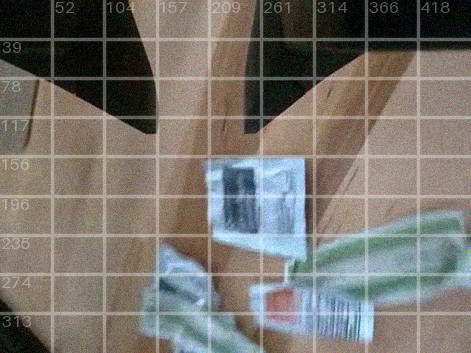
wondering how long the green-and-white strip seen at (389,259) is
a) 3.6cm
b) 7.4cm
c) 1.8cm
b) 7.4cm
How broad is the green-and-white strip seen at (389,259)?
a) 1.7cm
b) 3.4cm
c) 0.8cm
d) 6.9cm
b) 3.4cm
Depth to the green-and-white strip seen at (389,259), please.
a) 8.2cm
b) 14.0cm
b) 14.0cm
